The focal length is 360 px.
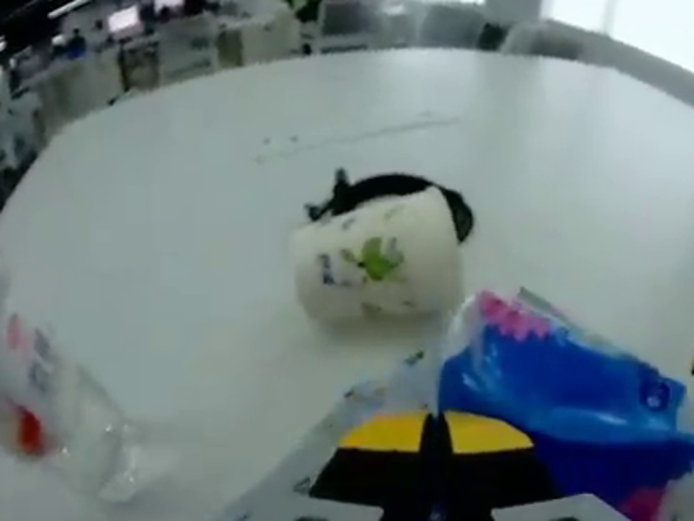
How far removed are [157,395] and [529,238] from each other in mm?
288

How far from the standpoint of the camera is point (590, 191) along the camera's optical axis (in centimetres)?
31.7

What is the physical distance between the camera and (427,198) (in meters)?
0.184

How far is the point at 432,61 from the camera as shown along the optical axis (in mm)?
824

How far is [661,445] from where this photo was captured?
0.255 feet

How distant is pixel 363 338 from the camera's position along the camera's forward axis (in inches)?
7.90

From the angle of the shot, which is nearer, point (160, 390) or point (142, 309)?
point (160, 390)

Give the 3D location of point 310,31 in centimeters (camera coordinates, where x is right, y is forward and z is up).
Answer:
(-36.9, 229.7, 169.6)

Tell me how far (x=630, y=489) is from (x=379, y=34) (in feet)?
9.689

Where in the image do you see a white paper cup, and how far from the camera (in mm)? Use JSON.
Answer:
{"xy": [376, 257], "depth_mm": 173}

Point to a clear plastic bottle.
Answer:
(21, 380)

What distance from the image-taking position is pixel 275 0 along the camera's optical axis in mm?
4256

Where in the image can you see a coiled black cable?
(410, 186)

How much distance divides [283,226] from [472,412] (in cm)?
21.2

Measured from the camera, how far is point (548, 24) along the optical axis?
79.07 inches

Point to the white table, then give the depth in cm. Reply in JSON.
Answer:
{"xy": [587, 169], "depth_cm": 35.7}

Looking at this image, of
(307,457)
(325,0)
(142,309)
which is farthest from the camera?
(325,0)

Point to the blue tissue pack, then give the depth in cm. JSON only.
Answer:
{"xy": [578, 407], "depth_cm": 9.8}

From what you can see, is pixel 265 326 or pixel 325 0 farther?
pixel 325 0

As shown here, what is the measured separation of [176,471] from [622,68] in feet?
9.063

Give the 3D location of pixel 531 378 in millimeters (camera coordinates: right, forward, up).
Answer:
(65, 112, -44)

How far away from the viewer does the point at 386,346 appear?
0.642ft
